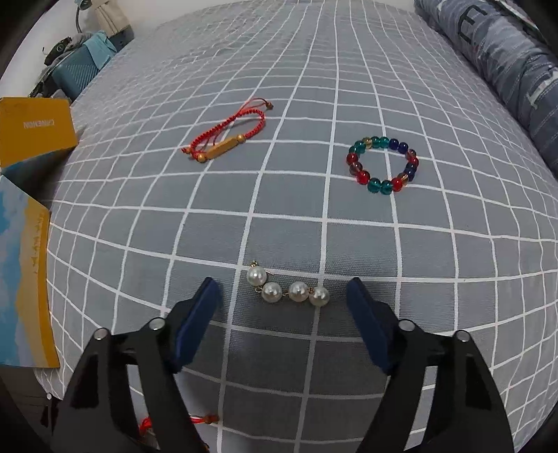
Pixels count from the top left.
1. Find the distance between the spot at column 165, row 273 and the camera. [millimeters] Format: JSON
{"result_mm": 130}
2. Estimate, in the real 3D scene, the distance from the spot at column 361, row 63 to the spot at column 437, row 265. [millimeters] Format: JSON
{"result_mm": 335}
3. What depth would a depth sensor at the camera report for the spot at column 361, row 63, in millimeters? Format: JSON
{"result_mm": 266}
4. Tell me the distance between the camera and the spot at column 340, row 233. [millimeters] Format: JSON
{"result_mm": 134}
